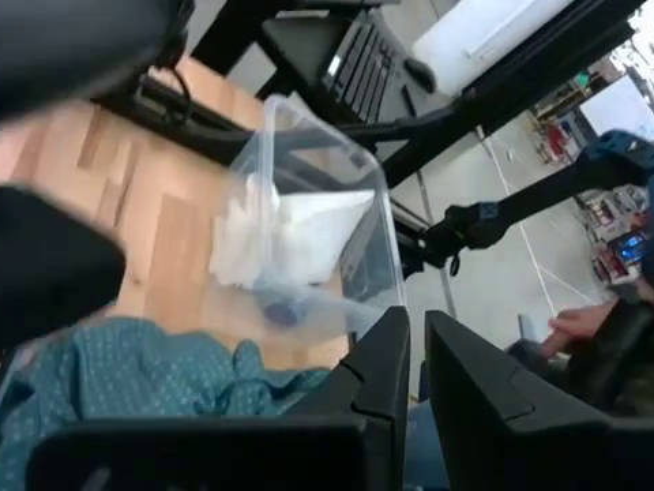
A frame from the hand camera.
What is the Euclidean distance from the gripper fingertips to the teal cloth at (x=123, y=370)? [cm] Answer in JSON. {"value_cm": 31.0}
